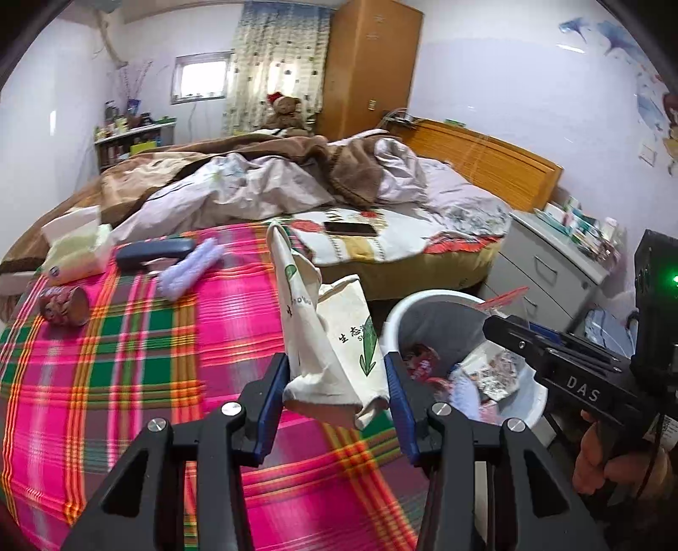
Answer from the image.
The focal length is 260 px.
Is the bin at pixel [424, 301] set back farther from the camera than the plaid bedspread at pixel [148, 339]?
yes

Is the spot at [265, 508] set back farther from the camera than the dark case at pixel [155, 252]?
no

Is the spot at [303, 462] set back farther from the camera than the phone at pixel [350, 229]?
no

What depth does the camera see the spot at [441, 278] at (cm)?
81.0cm

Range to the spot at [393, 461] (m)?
0.185m

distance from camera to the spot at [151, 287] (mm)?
302mm

